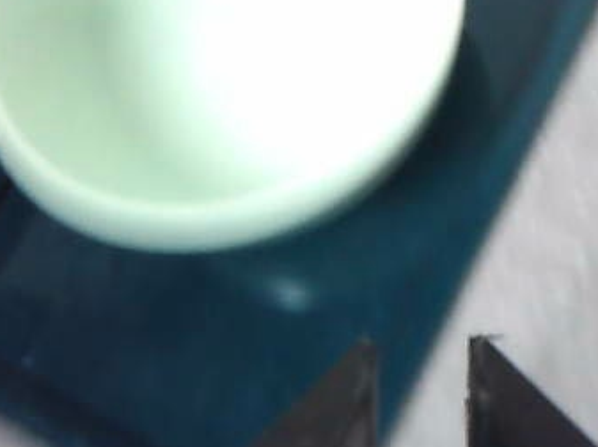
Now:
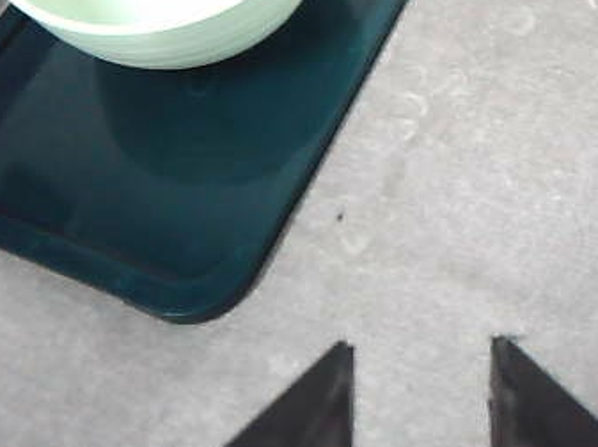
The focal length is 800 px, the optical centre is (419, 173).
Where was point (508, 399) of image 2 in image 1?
on the gripper
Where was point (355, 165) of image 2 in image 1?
hidden
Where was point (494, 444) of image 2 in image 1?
on the gripper
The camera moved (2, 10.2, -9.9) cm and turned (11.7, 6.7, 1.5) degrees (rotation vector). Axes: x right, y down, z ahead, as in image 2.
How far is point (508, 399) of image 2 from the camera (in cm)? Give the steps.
Same point in image 1: it moves with the camera, so can't triangulate
Estimated depth ~ 10.4 cm
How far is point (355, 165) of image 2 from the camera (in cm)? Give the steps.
Same point in image 1: hidden, so can't triangulate
Estimated depth ~ 31.7 cm
